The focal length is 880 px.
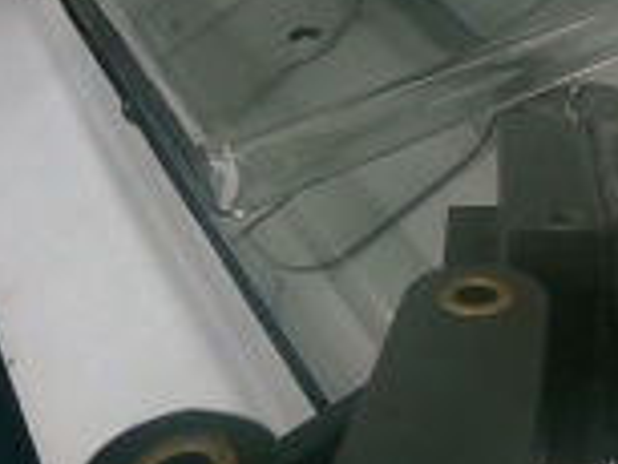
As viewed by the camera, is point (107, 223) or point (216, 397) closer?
point (216, 397)

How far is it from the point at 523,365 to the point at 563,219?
0.02 m

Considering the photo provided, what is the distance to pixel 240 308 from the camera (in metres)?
0.19

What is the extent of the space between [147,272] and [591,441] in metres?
0.14

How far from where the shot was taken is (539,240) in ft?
0.27

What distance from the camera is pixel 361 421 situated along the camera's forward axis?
63mm

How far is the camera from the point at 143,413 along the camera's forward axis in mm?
192

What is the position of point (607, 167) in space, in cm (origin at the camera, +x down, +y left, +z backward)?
(-0.7, -3.2, -9.1)

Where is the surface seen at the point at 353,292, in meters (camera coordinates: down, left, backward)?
(0.012, -0.010, -0.181)

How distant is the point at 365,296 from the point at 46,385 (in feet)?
0.24

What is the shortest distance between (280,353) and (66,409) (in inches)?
1.93

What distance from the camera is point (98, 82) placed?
25.7 centimetres

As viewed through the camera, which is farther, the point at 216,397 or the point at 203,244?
the point at 203,244

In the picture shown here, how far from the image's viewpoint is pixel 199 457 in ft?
0.21

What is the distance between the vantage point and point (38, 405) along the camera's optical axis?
20.5 centimetres

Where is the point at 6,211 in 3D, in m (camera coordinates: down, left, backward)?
(-0.006, 0.074, -0.244)

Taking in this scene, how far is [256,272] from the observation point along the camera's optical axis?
193 mm

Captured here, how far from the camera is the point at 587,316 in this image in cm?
8.2

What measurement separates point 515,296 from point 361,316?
0.338 feet
